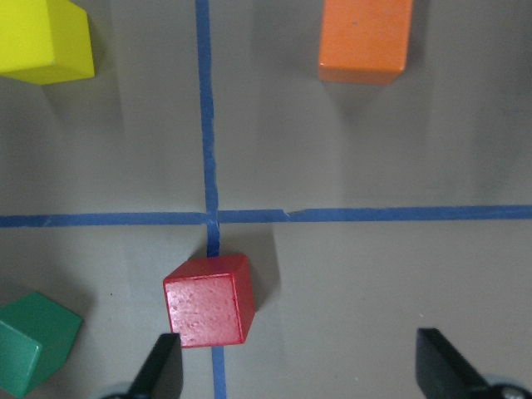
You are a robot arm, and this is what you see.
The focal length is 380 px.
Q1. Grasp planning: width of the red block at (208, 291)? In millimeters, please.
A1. About 61 millimeters

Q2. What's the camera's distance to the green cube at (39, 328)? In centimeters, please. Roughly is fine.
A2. About 28 centimeters

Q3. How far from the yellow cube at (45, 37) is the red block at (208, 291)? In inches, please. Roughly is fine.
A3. About 8 inches

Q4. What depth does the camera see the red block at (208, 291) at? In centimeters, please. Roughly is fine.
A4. About 25 centimeters

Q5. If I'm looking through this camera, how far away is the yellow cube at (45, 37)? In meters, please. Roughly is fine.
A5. About 0.24 meters

